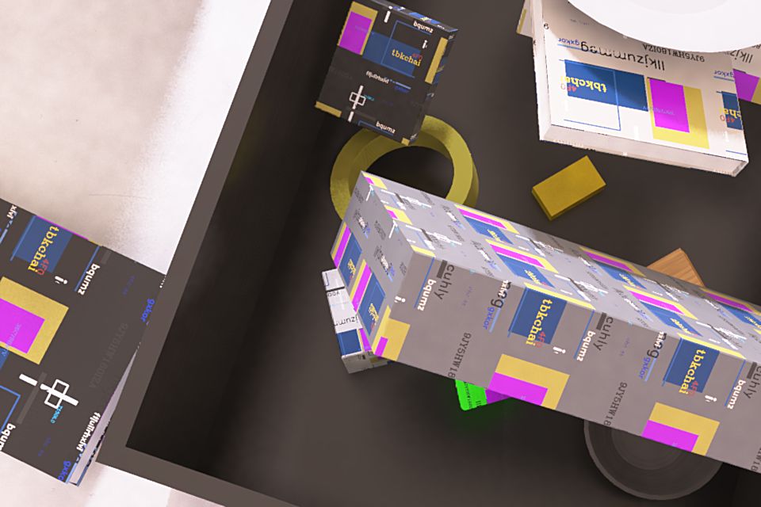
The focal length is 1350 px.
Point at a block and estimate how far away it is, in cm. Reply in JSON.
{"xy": [568, 188], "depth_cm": 100.8}
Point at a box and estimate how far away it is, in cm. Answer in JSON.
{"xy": [386, 69], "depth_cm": 92.5}
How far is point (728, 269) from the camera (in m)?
1.002
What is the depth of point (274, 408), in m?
0.994
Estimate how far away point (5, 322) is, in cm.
99.0
